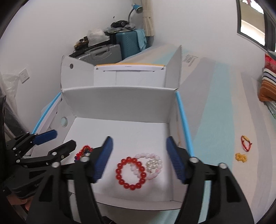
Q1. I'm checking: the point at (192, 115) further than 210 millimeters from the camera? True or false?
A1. True.

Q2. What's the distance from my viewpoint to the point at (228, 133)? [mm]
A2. About 264 millimeters.

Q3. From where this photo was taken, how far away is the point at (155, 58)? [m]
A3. About 0.787 meters.

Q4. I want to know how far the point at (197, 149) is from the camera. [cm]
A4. About 24.2 centimeters.

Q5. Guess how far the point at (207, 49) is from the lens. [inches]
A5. About 31.6 inches.

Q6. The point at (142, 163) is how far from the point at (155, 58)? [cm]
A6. About 80.2 centimeters.

